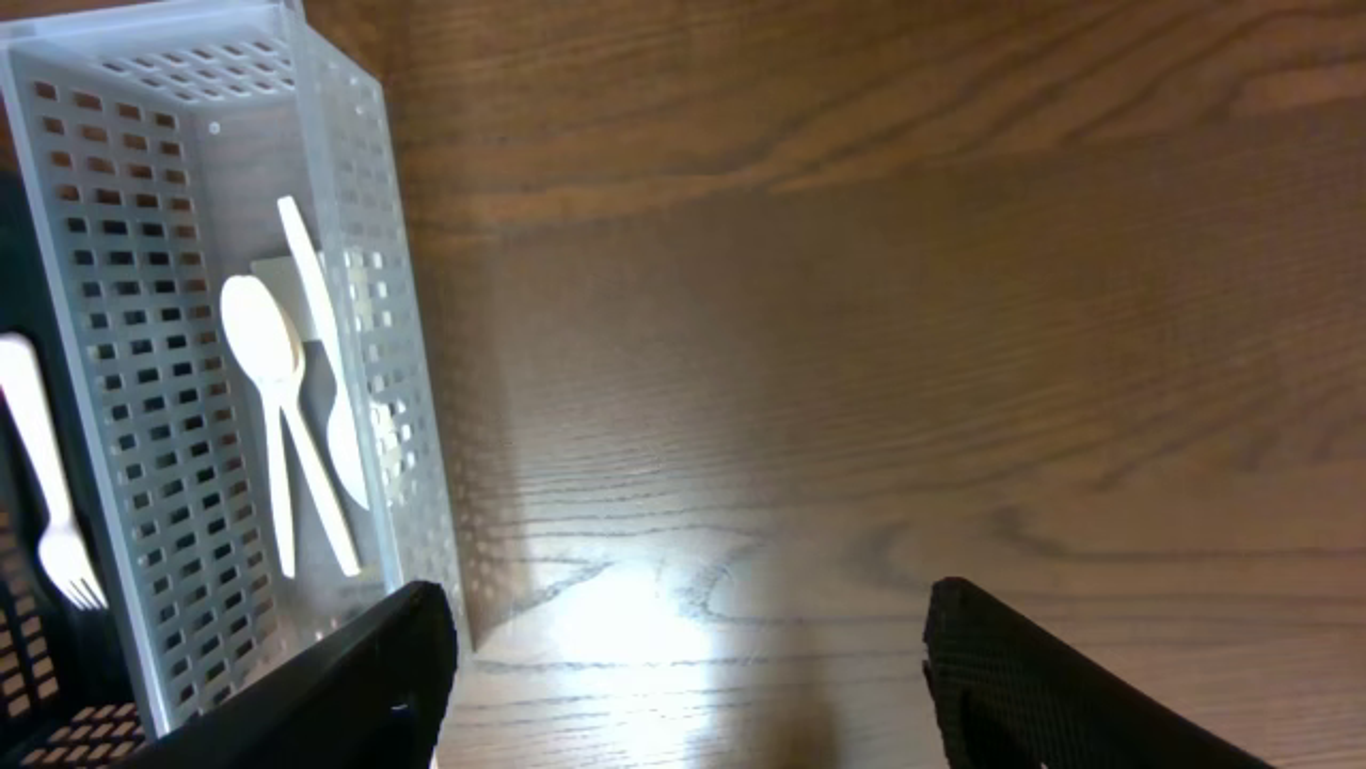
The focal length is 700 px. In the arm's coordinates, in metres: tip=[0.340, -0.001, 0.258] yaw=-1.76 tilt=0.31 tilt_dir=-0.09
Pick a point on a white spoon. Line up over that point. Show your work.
White spoon: at (263, 338)
Going straight down, the gripper lands at: (695, 385)
Offset right in the image ~ -0.218 m
Offset up in the image ~ 0.023 m
Image right, in the arm's axes = (cos(yaw), sin(yaw)) = (cos(-1.76), sin(-1.76)) = (-0.188, -0.982)
Image up, in the arm's axes = (-sin(yaw), cos(yaw)) = (0.982, -0.188)
Move = offset right * image right + offset up * image up = -0.218 * (-0.188, -0.982) + 0.023 * (0.982, -0.188) = (0.064, 0.210) m
Target = tip + move = (0.340, -0.001) + (0.064, 0.210) = (0.404, 0.209) m
Length of the move = sqrt(0.064**2 + 0.210**2) = 0.220 m
Lined up to begin with (within 0.02 m)? 0.220 >= 0.02, so no
